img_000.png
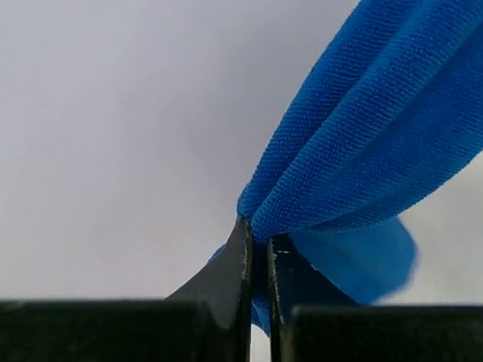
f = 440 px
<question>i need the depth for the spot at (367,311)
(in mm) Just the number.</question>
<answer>34</answer>
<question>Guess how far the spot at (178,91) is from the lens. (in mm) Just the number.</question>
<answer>452</answer>
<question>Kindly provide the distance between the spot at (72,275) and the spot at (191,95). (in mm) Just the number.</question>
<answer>303</answer>
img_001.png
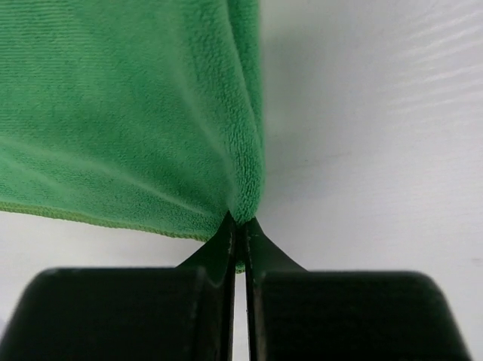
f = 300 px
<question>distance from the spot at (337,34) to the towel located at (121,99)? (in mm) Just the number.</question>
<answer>90</answer>
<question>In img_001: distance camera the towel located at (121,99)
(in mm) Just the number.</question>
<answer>128</answer>
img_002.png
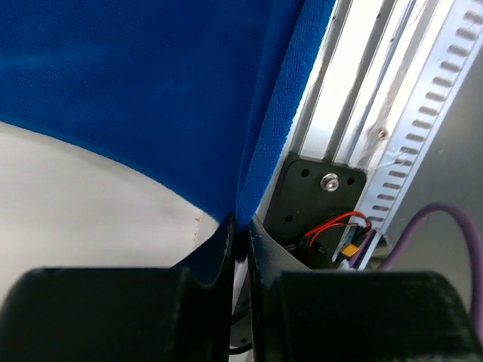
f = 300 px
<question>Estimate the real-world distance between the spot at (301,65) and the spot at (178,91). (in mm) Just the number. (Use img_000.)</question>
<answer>138</answer>
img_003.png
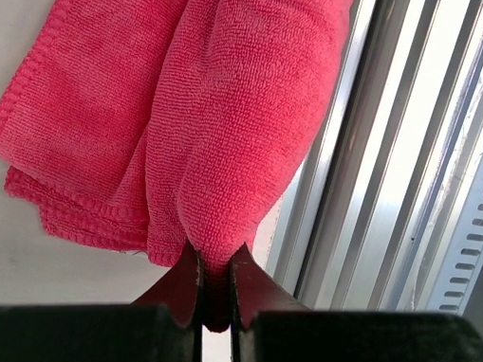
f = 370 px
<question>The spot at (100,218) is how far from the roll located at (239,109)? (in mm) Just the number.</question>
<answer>83</answer>
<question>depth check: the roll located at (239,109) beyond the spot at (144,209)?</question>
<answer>no</answer>
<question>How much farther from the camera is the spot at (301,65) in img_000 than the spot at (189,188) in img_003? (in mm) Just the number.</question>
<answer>359</answer>
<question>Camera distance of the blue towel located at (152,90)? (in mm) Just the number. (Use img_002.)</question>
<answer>188</answer>
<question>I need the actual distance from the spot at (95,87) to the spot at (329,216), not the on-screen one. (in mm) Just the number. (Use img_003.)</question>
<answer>152</answer>
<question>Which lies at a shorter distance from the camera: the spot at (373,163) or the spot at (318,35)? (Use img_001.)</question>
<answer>spot at (318,35)</answer>
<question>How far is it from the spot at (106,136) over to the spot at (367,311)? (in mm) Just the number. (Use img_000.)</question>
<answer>457</answer>
